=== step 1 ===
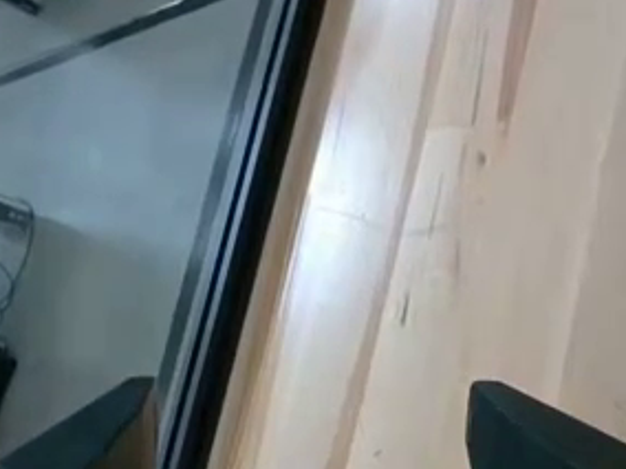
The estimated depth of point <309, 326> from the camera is 36 cm.
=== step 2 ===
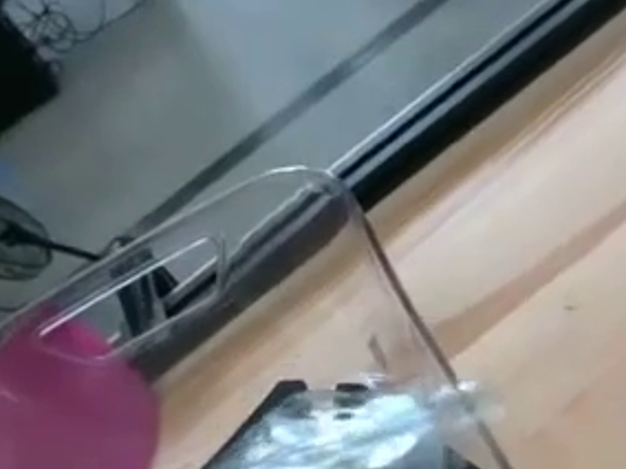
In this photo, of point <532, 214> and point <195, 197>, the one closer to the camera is point <532, 214>.
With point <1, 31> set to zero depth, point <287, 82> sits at -39 cm.
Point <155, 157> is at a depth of 213 cm.
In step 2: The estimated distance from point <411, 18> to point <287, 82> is 38 cm.
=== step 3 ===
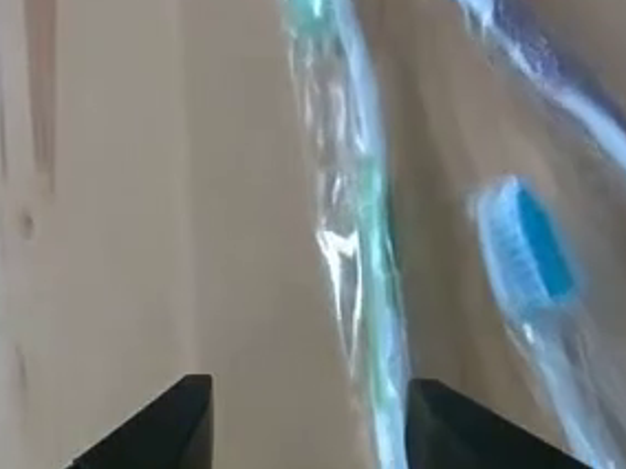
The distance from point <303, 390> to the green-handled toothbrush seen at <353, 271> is 3 cm.
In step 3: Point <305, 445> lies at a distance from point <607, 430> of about 7 cm.
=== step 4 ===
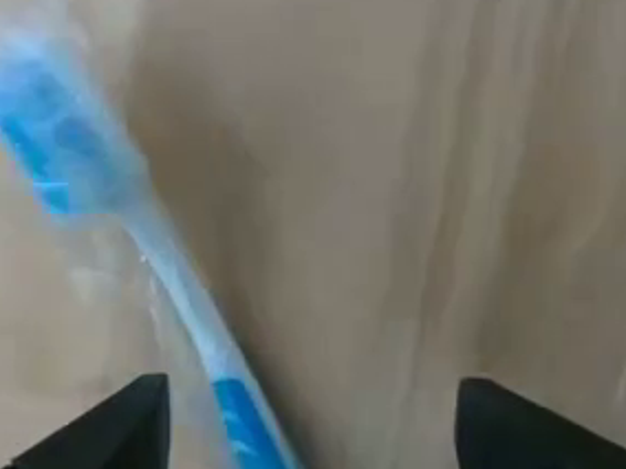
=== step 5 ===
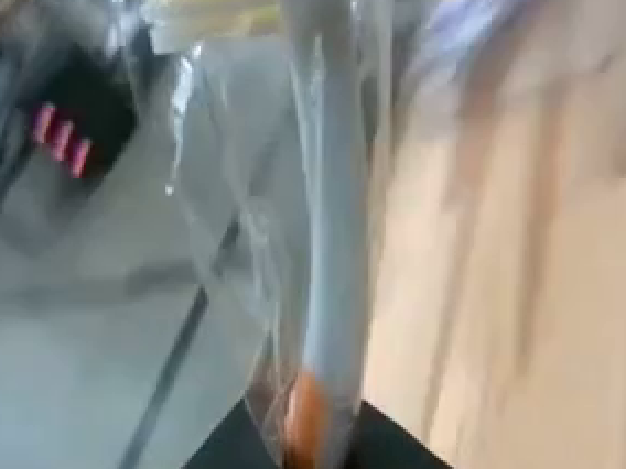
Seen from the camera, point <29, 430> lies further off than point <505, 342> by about 205 cm.
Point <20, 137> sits 349 cm from the camera.
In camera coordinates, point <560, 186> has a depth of 42 cm.
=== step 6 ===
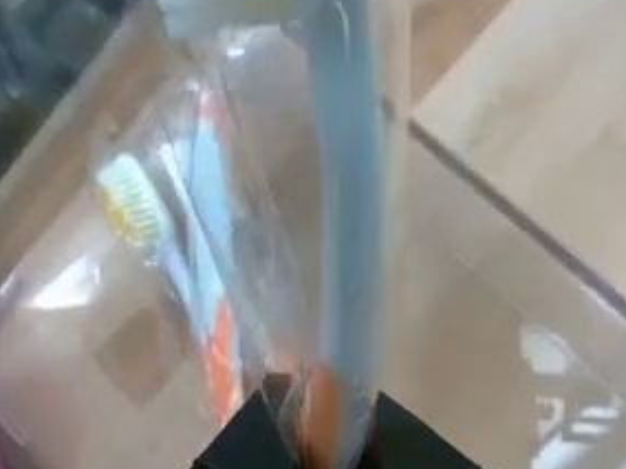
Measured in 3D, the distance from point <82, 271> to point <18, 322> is 3 cm.
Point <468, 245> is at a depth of 22 cm.
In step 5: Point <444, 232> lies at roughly 46 cm from the camera.
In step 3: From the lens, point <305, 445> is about 17 cm away.
